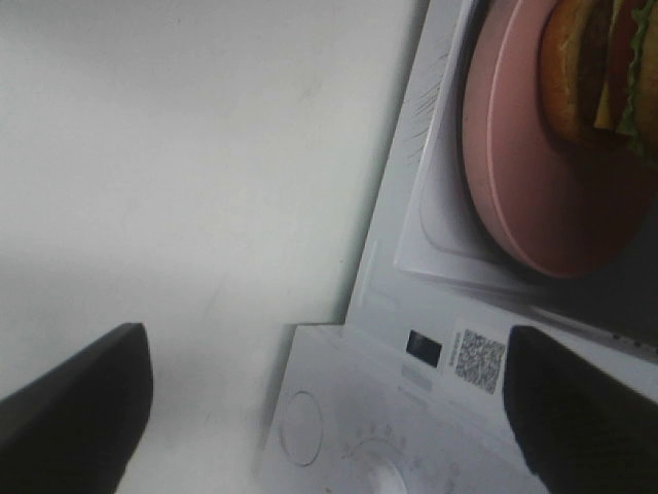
1. whats the distance gripper tips -> the round dial at (x=300, y=428)
Roughly is fine. Write numbers in words.
seven inches
2. Please report the distance between the fingertips and the QR sticker at (x=478, y=359). Roughly is fine. Write numbers in words.
four inches
